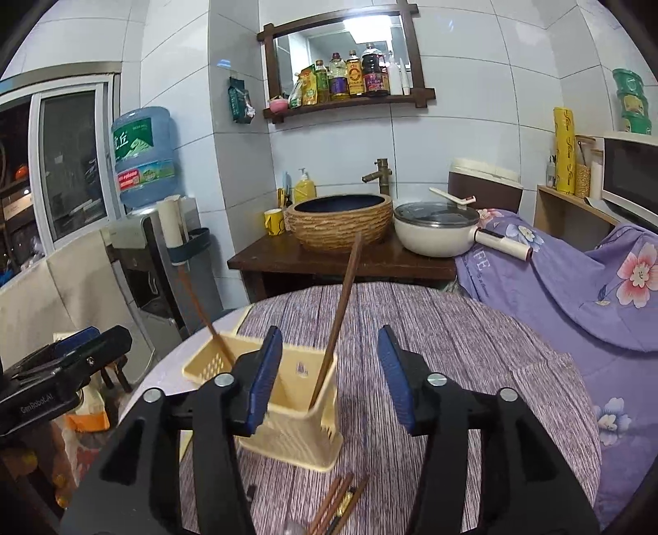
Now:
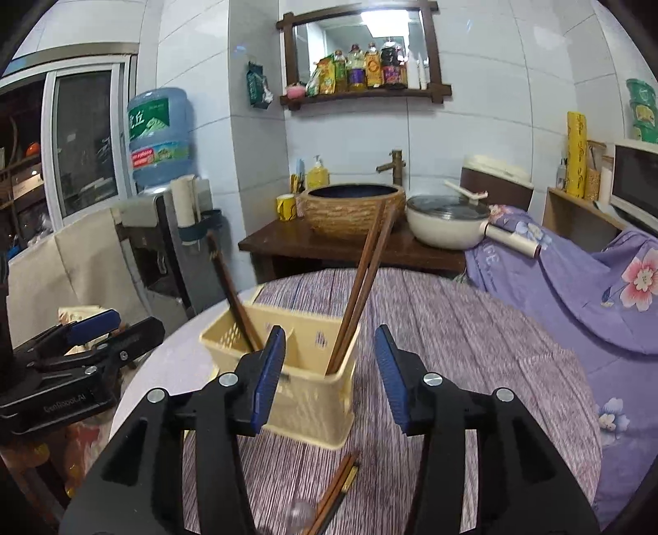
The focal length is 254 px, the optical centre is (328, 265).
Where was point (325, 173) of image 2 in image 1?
[311, 185]
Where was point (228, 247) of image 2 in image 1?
[218, 265]
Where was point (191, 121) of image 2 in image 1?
[175, 140]
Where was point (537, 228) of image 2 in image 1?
[528, 229]
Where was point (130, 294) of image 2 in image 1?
[124, 316]
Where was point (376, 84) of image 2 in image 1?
[359, 93]
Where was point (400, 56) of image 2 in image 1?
[381, 63]
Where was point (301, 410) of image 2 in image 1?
[287, 436]
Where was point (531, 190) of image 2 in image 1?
[520, 191]
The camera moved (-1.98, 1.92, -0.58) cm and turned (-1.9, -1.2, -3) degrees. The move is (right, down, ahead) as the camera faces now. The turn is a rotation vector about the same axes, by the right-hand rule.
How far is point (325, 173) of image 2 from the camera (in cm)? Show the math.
In image 1: (311, 185)
Lens distortion: small
With the camera's turn undone = (311, 185) rotated by (1.9, 1.2, 3) degrees = (321, 175)
Disparity in x = 321 - 325 = -4 px, too small to triangulate
Depth by eye ≈ 112.9 cm
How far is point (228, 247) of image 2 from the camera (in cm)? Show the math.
In image 1: (218, 265)
Lens distortion: too large to triangulate
Depth by eye ≈ 103.9 cm
